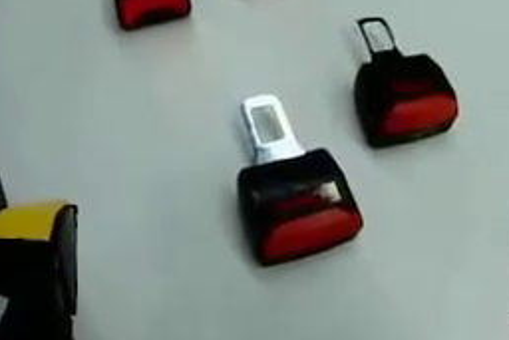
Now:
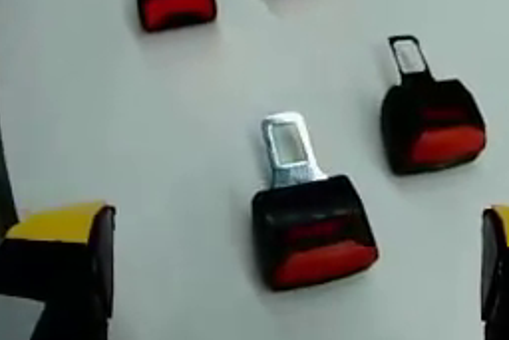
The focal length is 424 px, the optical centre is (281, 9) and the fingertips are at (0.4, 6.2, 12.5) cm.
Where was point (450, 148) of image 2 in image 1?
[423, 118]
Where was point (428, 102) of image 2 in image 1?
[399, 77]
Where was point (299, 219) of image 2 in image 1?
[283, 193]
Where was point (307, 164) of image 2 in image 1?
[286, 141]
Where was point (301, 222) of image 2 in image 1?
[285, 195]
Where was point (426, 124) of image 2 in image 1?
[398, 97]
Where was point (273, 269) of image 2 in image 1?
[261, 243]
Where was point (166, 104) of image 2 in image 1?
[146, 95]
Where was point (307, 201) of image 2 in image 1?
[289, 176]
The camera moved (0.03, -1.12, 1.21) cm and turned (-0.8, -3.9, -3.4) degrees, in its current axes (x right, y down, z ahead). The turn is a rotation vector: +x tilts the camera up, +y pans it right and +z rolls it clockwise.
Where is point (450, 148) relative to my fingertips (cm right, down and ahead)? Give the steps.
In image 1: (423, 118)
Lens distortion: too large to triangulate
Estimated depth: about 20.1 cm
Right of the camera: about 8.8 cm
Down from the camera: about 7.3 cm
From the fingertips = (right, down, depth) - fingertips = (8.8, 7.3, 20.1) - (0.4, 6.2, 12.5) = (8.4, 1.1, 7.6) cm
If I closed now, would that point be between the fingertips? no
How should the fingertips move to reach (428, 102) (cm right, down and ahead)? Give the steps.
In image 1: (399, 77)
Lens distortion: too large to triangulate
Estimated depth: about 21.0 cm
Right of the camera: about 7.7 cm
Down from the camera: about 4.9 cm
From the fingertips = (right, down, depth) - fingertips = (7.7, 4.9, 21.0) - (0.4, 6.2, 12.5) = (7.3, -1.3, 8.5) cm
If I closed now, would that point be between the fingertips? no
